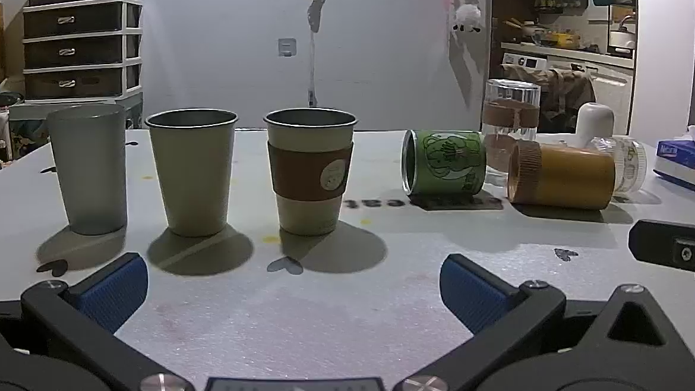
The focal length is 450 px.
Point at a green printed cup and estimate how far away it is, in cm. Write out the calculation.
Position in the image: (441, 161)
Edges: (443, 131), (443, 194)
Apparent size = 194 − 131 = 63 px
True size ≈ 6.7 cm
Distance from the camera = focal length × true size ÷ apparent size = 450 × 6.7 ÷ 63 = 47.9 cm
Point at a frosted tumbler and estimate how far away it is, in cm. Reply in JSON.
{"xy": [88, 136], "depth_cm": 35.0}
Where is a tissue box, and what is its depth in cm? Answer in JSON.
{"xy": [675, 169], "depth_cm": 47.8}
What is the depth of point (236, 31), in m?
1.299
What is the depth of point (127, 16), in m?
1.138
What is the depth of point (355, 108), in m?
1.360
